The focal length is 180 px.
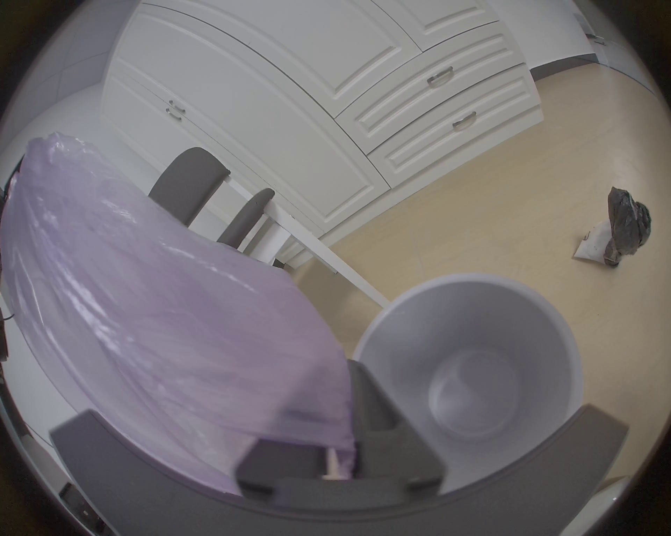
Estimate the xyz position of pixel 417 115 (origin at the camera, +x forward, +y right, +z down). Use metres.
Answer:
(0.483, 0.288, -0.539)

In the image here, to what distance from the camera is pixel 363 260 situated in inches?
28.83

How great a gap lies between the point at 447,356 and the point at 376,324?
0.19m

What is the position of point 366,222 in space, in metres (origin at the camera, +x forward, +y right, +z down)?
(0.885, 0.157, -0.231)

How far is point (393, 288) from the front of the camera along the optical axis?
54.0cm

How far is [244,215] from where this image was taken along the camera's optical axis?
27.4 cm

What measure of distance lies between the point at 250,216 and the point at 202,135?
739 mm

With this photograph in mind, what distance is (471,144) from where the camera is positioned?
1.710 ft

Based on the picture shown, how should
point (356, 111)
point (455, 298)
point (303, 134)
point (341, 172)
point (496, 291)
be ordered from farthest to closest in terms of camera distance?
point (341, 172) > point (303, 134) > point (356, 111) > point (455, 298) > point (496, 291)

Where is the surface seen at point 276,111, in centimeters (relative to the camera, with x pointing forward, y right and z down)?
(52.1, -21.9, -58.5)

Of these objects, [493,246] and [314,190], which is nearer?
[493,246]

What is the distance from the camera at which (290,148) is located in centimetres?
63.1

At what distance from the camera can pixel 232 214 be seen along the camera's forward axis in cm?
90.2

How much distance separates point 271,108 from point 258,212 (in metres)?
0.56

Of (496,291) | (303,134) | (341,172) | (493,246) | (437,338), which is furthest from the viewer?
(341,172)

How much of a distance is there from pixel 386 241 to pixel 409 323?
0.52 meters

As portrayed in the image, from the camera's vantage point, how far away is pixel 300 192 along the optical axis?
30.80 inches

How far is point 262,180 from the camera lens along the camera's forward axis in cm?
74.5

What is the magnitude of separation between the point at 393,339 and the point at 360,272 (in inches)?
19.02

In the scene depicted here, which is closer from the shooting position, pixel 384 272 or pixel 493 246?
pixel 493 246

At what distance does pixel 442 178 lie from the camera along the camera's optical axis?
0.64 m

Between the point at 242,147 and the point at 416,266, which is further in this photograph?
the point at 242,147

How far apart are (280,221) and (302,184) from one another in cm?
52.3
